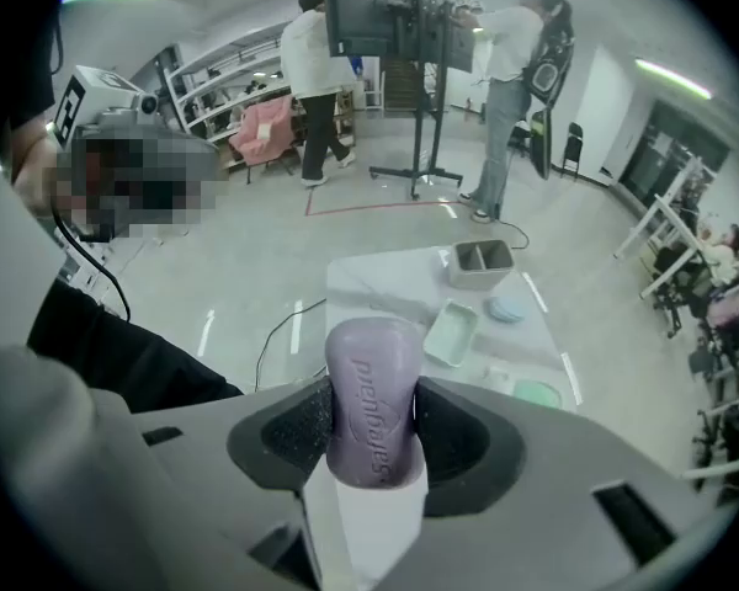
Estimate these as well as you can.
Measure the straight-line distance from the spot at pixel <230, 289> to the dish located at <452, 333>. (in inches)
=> about 49.7 inches
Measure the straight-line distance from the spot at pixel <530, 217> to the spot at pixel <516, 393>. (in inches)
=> about 67.8 inches
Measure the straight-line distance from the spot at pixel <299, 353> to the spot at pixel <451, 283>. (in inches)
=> about 27.9 inches
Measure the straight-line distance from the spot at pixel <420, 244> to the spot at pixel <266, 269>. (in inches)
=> about 38.7 inches
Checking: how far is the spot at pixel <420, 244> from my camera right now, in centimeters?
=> about 109.7 centimeters
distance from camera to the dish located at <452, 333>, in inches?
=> about 14.0 inches
